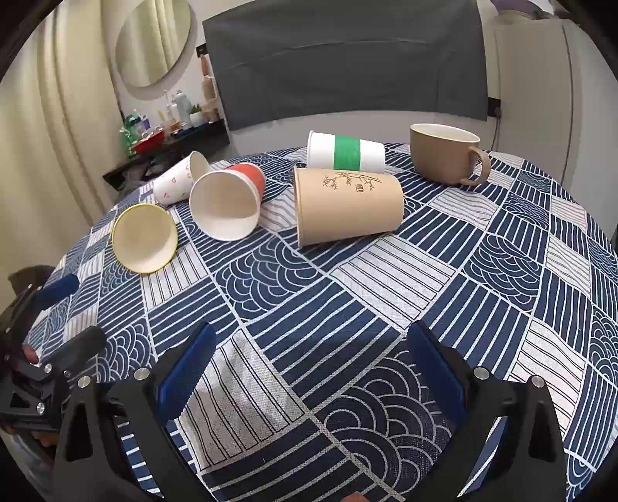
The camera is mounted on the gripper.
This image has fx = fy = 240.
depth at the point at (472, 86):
582 millimeters.
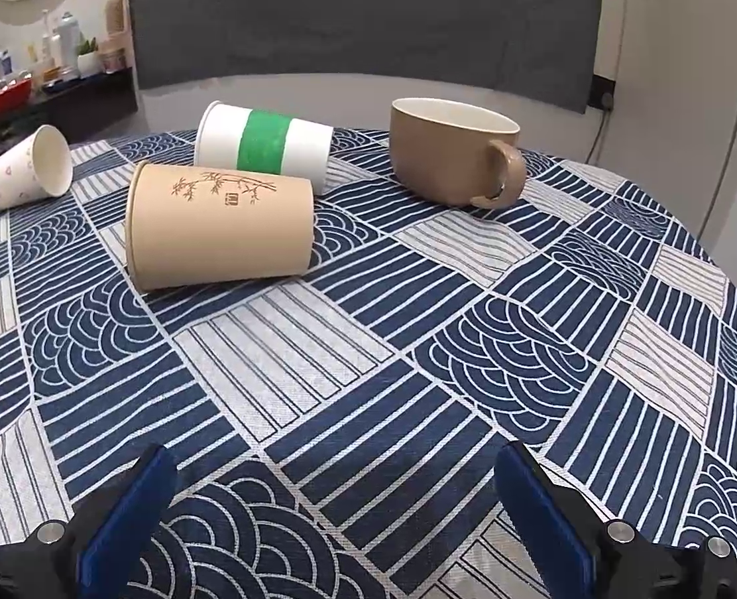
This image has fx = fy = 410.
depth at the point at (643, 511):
120 millimeters.
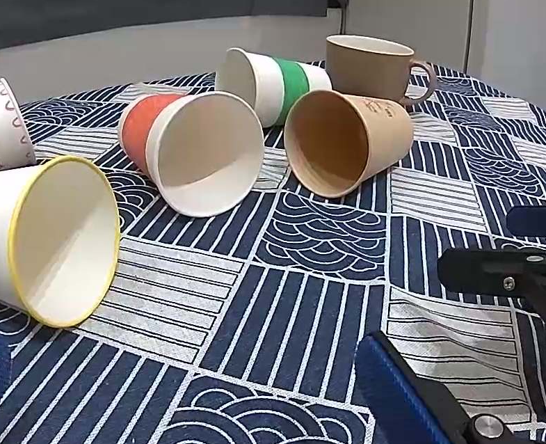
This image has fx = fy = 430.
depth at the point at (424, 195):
304 millimeters.
